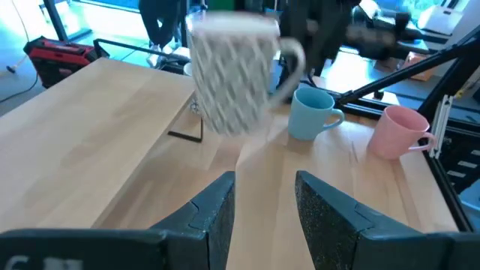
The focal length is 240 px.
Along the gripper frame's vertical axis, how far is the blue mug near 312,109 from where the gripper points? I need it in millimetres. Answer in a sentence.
The up/down offset of the blue mug near 312,109 from the tool axis, in the gripper's own frame, is 61 mm down.

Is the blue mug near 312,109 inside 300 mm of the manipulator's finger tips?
nope

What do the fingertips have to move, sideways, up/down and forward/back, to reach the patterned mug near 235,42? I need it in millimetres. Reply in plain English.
16 mm left, 61 mm up and 113 mm forward from the fingertips.

